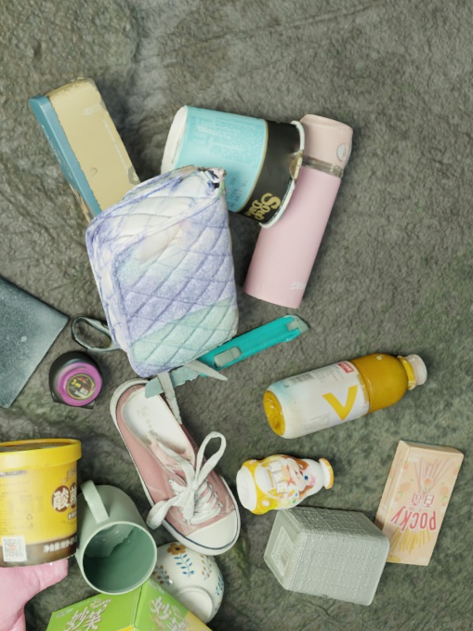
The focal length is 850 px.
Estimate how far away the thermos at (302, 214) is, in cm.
91.6
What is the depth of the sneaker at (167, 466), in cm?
94.1
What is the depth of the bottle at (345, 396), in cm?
98.2
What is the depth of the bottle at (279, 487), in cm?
99.5
